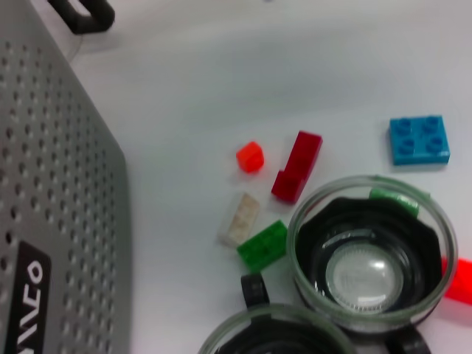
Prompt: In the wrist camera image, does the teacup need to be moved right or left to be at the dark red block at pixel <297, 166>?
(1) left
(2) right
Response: 1

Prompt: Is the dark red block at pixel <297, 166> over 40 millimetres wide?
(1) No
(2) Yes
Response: 1

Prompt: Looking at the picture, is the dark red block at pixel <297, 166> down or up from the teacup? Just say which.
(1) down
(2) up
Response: 2

